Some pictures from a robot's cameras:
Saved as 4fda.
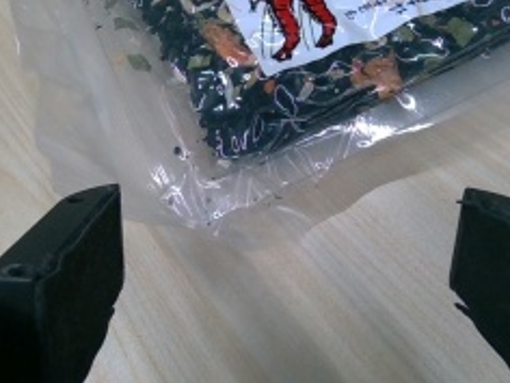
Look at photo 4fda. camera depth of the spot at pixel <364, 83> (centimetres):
15.5
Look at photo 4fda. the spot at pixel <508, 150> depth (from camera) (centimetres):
15.0
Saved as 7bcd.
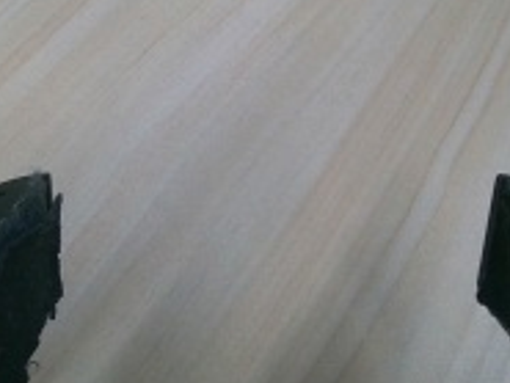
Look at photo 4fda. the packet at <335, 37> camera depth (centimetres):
16.2
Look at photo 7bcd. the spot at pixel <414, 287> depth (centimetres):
14.3
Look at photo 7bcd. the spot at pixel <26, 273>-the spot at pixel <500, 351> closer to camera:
spot at pixel <26, 273>
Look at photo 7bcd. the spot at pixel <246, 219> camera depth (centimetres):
14.7
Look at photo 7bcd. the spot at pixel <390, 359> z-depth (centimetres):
13.6
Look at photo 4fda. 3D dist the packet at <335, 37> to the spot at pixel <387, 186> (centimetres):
5.6
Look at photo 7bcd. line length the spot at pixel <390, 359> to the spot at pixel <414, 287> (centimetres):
1.8
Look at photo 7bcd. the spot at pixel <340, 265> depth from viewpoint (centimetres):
14.4
